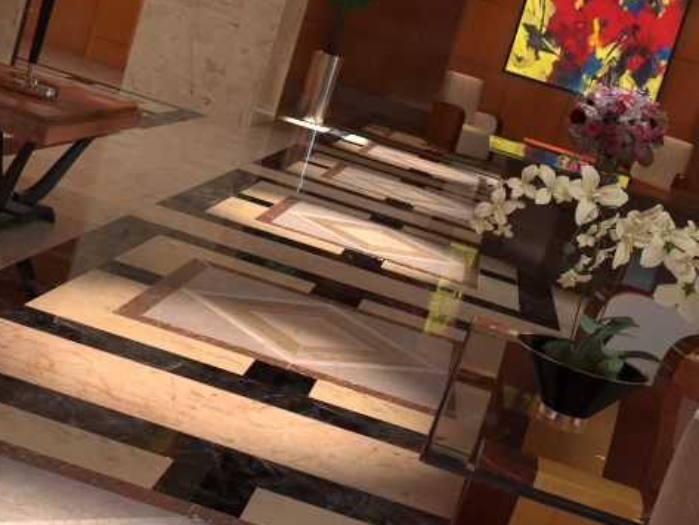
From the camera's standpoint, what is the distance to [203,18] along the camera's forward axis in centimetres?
1228

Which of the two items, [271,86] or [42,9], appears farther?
[271,86]

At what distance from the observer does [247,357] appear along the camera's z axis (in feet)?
15.6

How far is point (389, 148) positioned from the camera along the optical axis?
1433 cm

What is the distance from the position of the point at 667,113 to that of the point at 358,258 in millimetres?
10202

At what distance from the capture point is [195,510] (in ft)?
10.8

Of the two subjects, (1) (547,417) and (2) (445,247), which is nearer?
(1) (547,417)

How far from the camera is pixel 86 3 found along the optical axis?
1409 centimetres

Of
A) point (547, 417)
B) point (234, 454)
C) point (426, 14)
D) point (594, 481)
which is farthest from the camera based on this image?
point (426, 14)

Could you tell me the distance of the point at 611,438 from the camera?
318 cm

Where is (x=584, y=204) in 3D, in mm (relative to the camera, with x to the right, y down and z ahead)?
(548, -135, 3044)

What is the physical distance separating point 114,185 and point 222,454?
3814mm

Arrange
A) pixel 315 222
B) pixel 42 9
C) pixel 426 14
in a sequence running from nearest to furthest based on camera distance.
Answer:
1. pixel 42 9
2. pixel 315 222
3. pixel 426 14

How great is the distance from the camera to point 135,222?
6.48 m

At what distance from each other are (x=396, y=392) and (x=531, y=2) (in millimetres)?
12344

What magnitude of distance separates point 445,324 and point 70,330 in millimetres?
2329

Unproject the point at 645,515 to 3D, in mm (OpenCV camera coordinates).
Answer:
(600, 512, 2671)

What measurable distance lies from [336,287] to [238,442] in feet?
8.43

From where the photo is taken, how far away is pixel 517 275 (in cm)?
838

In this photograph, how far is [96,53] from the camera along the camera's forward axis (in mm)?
13814

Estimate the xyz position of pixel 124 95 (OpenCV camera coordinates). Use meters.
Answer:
(-2.02, -1.51, 11.77)

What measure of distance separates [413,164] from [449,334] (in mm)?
7371

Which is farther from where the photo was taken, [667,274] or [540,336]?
[667,274]
